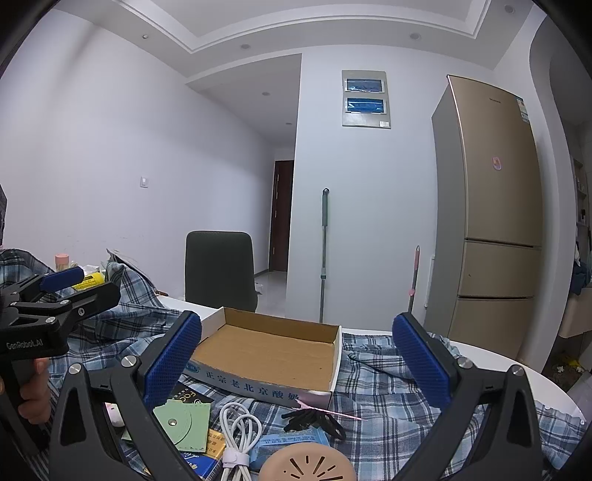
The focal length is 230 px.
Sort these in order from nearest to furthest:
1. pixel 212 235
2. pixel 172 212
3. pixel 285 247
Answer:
pixel 212 235, pixel 172 212, pixel 285 247

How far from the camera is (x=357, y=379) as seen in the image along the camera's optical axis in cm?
29.8

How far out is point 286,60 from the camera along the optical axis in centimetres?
150.3

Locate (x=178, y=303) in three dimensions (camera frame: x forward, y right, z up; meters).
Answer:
(0.556, -0.319, -0.154)

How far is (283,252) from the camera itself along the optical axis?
4391 mm

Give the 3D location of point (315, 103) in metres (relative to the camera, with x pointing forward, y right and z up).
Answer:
(1.395, 0.145, 1.032)

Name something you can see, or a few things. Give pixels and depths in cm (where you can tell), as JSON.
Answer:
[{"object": "mop", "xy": [324, 255], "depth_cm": 144.1}, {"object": "dark chair", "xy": [220, 270], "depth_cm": 113.6}, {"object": "gold fridge", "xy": [492, 207]}]

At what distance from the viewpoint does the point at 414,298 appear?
4.254 ft

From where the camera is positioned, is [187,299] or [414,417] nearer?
[414,417]

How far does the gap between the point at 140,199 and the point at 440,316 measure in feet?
7.577

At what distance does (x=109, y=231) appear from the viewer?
1.313 m

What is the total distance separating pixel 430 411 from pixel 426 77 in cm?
191.3

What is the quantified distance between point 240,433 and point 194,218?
8.066ft

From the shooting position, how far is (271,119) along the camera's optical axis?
9.765 feet

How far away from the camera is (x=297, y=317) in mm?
1533

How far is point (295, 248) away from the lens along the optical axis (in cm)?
150.8

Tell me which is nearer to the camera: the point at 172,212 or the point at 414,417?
the point at 414,417

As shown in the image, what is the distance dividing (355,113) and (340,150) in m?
0.301
